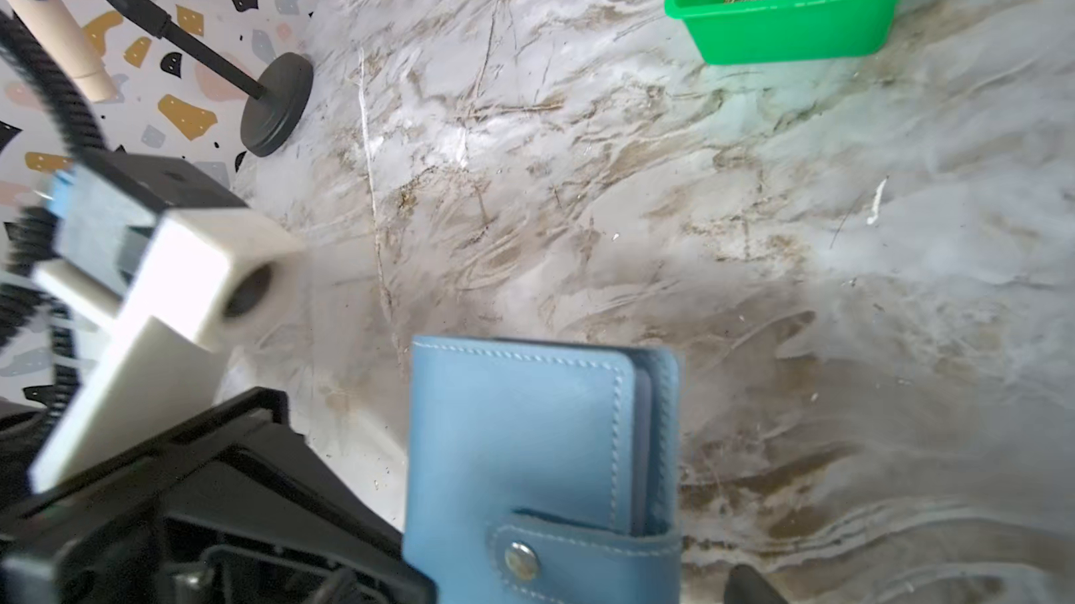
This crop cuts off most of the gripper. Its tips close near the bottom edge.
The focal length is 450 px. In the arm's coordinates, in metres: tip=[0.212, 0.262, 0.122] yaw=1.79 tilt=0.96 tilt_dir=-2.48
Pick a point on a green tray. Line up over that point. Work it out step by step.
Green tray: pixel (830, 24)
Where the gripper would land: (582, 583)
Gap right in the image ≈ 0.088 m
Gap up in the image ≈ 0.192 m
Image right, in the arm's axes = (cos(yaw), sin(yaw)) = (cos(1.79), sin(1.79)) = (-0.217, 0.976)
Image up, in the arm's axes = (-sin(yaw), cos(yaw)) = (-0.976, -0.217)
Move = gap right × image right + gap up × image up = 0.088 × (-0.217, 0.976) + 0.192 × (-0.976, -0.217) = (-0.206, 0.044) m
Goal = tip + move = (0.212, 0.262) + (-0.206, 0.044) = (0.006, 0.306) m
Length of the move = √((-0.206)² + 0.044²) = 0.211 m
Lined up already (within 0.02 m)? 0.211 ≥ 0.02, so no
